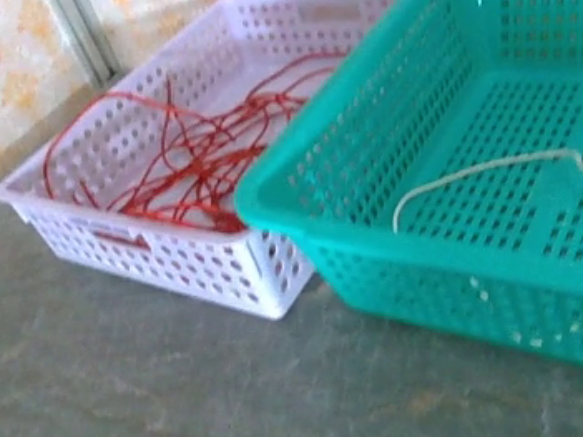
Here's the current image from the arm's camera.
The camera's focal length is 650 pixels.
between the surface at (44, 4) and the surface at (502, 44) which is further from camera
the surface at (44, 4)
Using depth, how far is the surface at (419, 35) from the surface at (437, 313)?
23.5 cm
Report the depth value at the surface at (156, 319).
45.6 cm
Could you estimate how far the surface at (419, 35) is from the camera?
49.4 cm
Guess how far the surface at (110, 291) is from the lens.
49.5 cm
